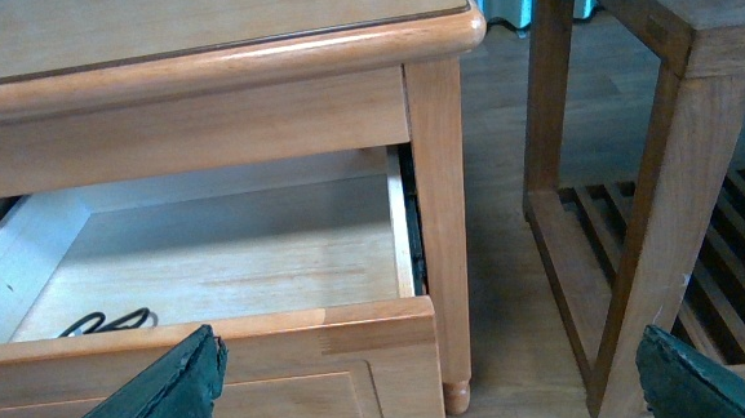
From this vantage point, how far off is the stand at (684, 99)?
1. 148.7 centimetres
2. 33.2 centimetres
3. 70.3 centimetres
2.
Could you work out how far sideways the hand needs to shift to line up with the stand at (684, 99)?
1. right 19.3 centimetres
2. left 19.3 centimetres
1.
